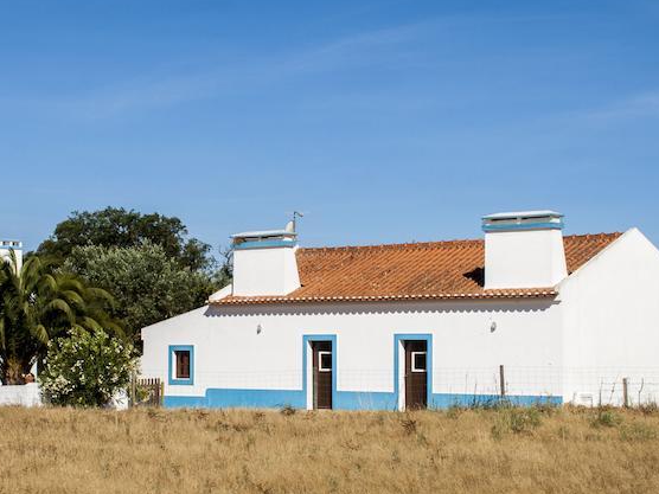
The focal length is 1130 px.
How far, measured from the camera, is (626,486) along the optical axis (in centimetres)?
1397

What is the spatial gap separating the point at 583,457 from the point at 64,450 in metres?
8.08

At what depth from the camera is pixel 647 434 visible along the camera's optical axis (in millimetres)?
19001

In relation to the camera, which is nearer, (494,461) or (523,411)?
(494,461)

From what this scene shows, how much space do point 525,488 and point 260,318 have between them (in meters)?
19.7

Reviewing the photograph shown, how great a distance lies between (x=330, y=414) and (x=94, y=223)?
145ft

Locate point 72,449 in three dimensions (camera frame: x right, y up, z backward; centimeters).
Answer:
(-418, -331, -1815)

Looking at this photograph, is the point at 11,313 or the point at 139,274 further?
the point at 139,274

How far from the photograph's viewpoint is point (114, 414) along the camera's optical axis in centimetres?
2622

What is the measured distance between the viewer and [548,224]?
96.2 ft

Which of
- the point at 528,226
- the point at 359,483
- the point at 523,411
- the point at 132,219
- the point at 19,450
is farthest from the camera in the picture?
the point at 132,219

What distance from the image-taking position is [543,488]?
46.1 ft

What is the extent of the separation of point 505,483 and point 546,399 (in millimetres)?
14141

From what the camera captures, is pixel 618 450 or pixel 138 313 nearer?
pixel 618 450

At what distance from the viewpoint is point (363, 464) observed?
1614 centimetres

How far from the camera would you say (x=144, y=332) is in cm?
3539

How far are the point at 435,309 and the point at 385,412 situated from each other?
4735mm

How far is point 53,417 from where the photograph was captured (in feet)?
80.4

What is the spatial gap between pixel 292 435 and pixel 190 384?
1442 centimetres

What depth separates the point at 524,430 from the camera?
20007 millimetres

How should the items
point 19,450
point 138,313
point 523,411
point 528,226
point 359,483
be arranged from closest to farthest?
point 359,483 → point 19,450 → point 523,411 → point 528,226 → point 138,313

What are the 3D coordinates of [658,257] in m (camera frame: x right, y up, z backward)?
(9.44, -0.32, -33.38)

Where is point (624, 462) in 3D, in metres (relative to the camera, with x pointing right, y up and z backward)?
(4.05, -2.98, -15.88)
